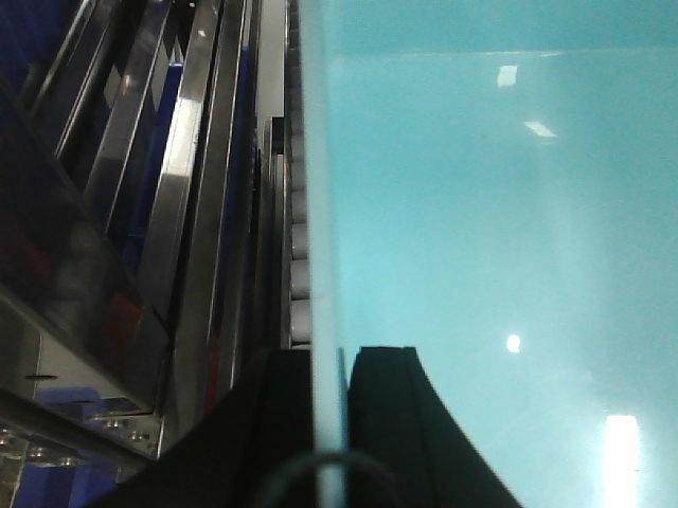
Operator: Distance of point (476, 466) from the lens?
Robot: 7cm
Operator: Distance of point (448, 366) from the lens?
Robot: 20cm
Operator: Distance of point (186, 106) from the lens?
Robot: 51cm
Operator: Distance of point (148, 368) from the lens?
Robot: 31cm
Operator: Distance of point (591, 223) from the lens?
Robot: 20cm
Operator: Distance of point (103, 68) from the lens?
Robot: 50cm
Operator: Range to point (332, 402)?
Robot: 8cm
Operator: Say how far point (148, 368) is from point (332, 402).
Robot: 26cm
